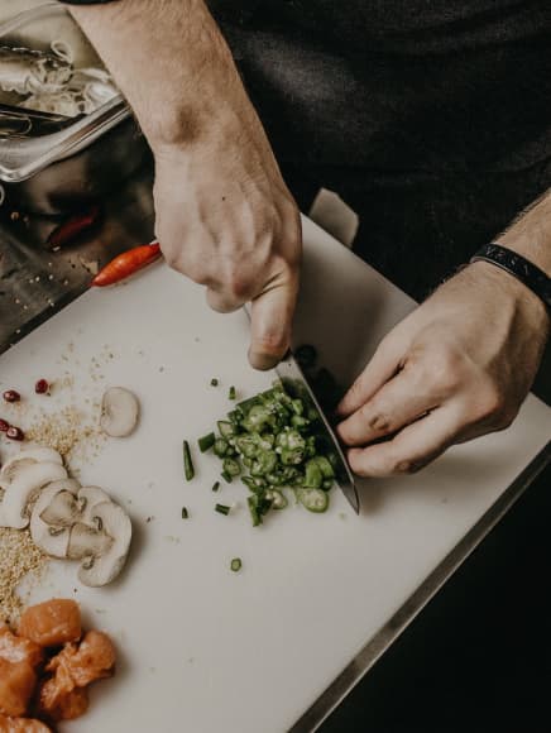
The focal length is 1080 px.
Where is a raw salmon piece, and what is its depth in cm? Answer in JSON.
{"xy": [86, 660], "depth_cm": 84.6}
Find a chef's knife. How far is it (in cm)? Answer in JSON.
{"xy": [343, 468], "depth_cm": 87.4}
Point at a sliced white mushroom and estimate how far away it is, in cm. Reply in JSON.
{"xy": [115, 552], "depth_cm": 88.5}
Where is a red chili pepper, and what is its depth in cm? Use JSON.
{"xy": [127, 264], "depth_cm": 97.9}
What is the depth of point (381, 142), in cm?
106.3
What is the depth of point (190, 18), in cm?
79.4
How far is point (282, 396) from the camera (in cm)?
91.9
